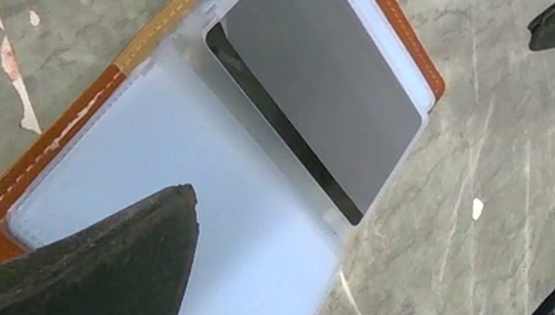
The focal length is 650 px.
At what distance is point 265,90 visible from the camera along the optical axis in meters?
0.203

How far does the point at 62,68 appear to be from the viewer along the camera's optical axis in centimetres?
17.6

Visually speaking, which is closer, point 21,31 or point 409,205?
point 21,31

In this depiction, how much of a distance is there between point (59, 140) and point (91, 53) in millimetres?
26

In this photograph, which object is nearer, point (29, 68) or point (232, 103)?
point (29, 68)

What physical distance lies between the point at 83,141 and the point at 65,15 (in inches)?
1.32

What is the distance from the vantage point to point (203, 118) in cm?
19.0

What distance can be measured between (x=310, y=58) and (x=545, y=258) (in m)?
0.201

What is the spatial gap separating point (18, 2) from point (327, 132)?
97 millimetres

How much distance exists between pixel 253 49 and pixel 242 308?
7.6 cm

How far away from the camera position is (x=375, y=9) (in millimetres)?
234

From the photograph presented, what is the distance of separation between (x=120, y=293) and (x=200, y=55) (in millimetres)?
89

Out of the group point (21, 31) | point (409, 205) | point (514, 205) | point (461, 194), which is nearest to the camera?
point (21, 31)

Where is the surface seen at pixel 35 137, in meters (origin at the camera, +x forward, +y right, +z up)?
(0.173, -0.058, 0.005)

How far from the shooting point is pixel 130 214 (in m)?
0.129

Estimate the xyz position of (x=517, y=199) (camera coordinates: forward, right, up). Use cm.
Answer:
(31.8, 12.2, -2.2)

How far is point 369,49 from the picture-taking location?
9.13 inches

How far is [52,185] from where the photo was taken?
0.541ft

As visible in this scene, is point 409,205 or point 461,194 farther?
point 461,194

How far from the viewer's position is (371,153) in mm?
233

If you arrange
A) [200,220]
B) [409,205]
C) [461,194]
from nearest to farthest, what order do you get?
1. [200,220]
2. [409,205]
3. [461,194]

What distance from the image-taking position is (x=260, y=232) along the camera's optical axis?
7.98 inches

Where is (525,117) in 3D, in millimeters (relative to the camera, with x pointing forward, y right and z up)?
(325, 130, 21)
